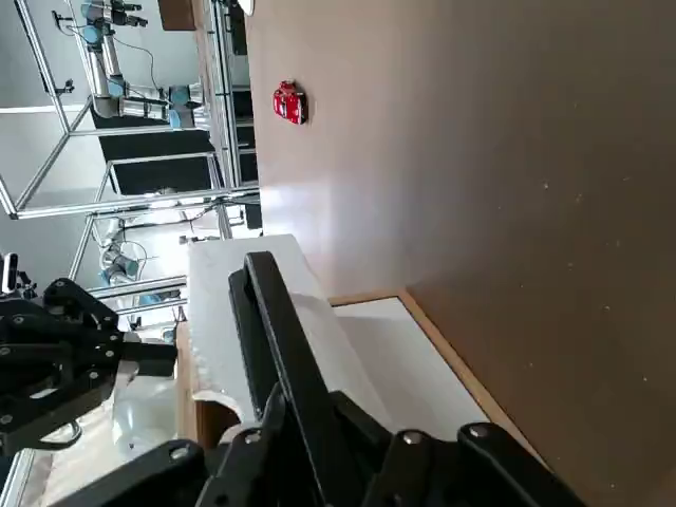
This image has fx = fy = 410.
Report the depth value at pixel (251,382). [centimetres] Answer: That's 17 centimetres.
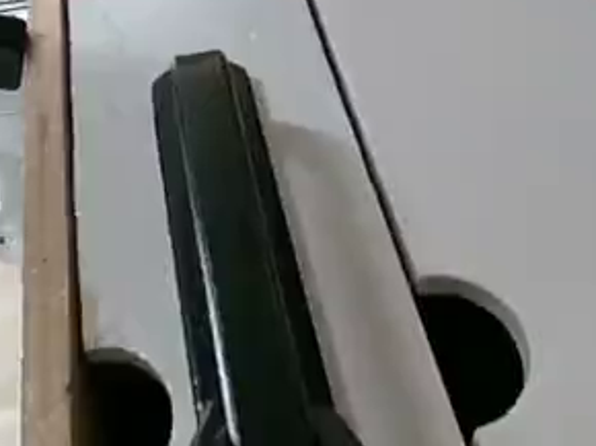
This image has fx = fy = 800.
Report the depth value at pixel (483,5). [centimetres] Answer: That's 26 centimetres.
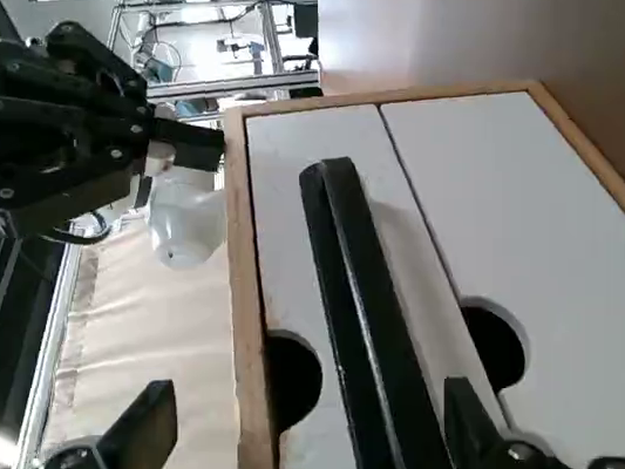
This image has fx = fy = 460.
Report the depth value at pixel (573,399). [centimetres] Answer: That's 16 centimetres.
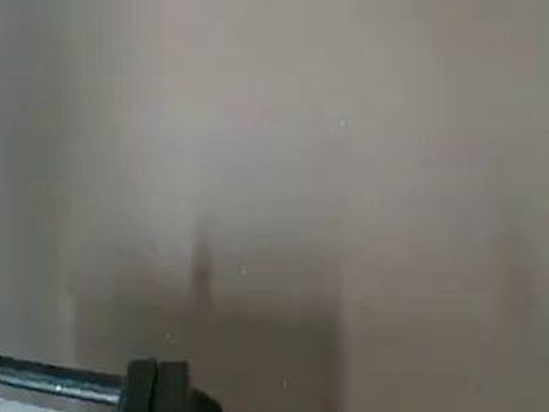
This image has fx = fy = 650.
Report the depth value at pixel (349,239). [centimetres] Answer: That's 35 centimetres.
